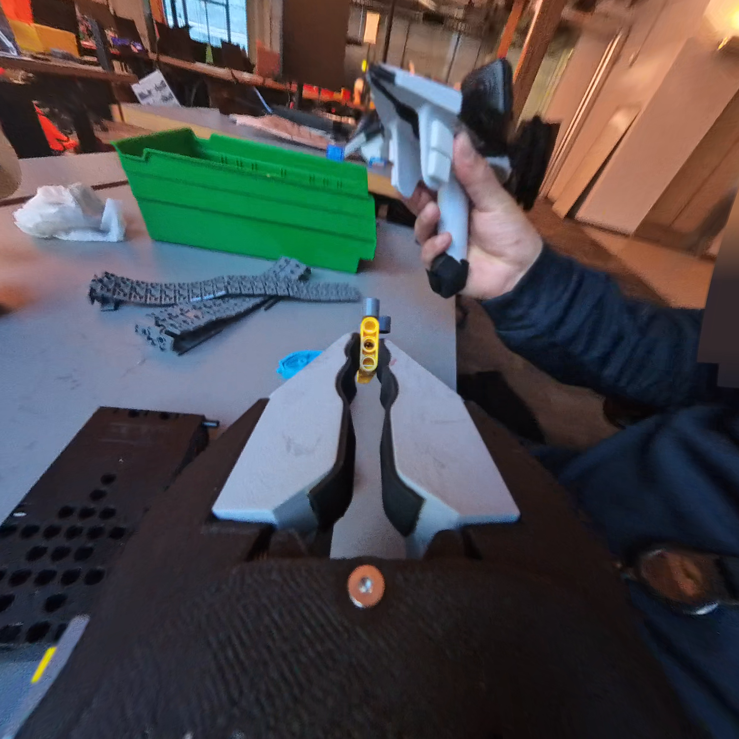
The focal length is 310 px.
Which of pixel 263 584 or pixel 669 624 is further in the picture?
pixel 669 624

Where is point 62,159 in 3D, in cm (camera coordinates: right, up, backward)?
(-55.6, 38.1, -56.3)

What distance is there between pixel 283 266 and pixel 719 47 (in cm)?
601.8

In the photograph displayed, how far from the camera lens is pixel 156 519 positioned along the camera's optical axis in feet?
0.207

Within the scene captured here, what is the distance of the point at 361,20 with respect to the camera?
494.9 centimetres

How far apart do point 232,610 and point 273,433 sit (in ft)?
0.135

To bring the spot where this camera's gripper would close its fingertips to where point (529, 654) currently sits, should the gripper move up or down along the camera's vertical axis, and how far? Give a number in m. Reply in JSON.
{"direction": "down", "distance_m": 0.054}

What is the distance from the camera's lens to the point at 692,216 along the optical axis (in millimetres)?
4374

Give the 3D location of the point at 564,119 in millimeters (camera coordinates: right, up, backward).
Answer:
(3137, 4037, -4999)

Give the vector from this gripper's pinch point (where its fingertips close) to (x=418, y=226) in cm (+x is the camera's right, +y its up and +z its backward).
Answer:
(4.2, 10.7, -11.0)

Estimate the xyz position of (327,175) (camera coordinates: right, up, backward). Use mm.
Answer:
(-71, 326, -521)

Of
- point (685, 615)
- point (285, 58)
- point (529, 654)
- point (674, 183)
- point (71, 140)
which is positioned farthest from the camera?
point (674, 183)

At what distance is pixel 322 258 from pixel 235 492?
394mm

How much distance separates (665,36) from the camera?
147.70 inches

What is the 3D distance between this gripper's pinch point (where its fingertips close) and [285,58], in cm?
129.5

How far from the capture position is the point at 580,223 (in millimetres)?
4966

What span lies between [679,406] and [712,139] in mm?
6181

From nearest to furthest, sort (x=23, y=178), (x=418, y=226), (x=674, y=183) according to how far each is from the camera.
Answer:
(x=418, y=226) → (x=23, y=178) → (x=674, y=183)

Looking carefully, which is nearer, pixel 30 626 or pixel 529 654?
pixel 529 654

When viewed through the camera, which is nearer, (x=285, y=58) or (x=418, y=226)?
(x=418, y=226)

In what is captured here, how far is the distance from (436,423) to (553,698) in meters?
0.054

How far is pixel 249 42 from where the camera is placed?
4.939m

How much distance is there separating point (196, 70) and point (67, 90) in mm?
1601

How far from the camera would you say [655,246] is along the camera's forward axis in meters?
4.683

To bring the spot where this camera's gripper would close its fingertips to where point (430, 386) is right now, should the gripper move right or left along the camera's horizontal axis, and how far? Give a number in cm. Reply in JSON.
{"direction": "right", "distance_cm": 2.0}

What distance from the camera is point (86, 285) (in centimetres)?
29.9

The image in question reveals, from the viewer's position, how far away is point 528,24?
14.780 ft
